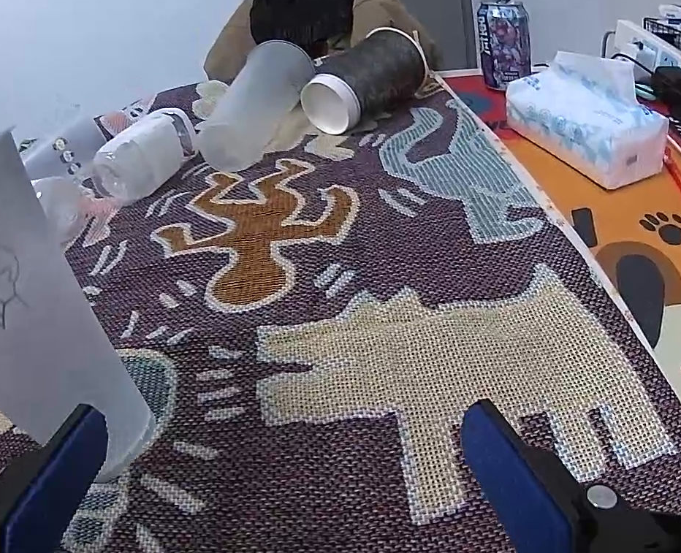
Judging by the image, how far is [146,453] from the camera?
19.3 cm

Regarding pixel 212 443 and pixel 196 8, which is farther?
pixel 196 8

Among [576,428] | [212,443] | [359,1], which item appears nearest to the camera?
[576,428]

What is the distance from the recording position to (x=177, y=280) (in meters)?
0.29

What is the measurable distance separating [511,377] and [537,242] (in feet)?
0.34

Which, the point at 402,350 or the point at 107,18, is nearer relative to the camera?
the point at 402,350

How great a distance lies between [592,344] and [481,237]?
0.11 metres

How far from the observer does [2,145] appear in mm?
114

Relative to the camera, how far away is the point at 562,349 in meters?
0.20

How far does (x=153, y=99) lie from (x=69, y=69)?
4.770 feet

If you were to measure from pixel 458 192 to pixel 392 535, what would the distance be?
0.810ft

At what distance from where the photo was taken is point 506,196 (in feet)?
1.02

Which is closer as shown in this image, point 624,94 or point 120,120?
point 624,94

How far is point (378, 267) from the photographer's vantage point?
277 mm

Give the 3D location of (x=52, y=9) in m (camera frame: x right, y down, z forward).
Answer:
(-1.160, -1.140, 1.341)

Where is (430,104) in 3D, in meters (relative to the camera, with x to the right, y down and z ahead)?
(0.105, -0.191, 0.473)

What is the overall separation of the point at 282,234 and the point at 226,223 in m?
0.05

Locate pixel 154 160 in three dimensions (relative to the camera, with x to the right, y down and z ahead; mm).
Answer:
(-172, -110, 385)

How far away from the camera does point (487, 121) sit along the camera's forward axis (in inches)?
17.25

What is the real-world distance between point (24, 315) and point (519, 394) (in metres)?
0.21

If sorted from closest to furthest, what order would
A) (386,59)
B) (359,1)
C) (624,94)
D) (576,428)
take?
(576,428)
(624,94)
(386,59)
(359,1)

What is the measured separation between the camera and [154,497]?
0.17 m

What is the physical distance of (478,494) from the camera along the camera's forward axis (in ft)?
0.53
